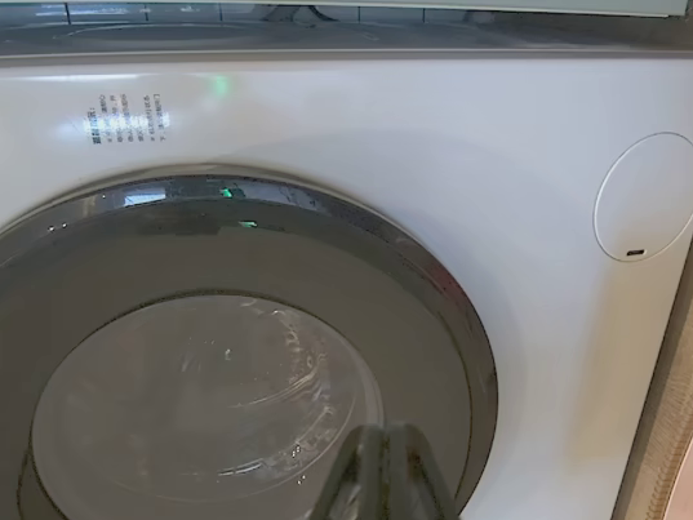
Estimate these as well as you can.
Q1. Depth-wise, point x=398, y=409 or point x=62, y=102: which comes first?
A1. point x=62, y=102

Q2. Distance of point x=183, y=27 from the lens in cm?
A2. 47.2 cm

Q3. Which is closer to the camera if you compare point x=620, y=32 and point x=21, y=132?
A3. point x=21, y=132

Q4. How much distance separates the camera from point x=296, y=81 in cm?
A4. 45.1 cm

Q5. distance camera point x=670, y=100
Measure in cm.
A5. 52.5 cm

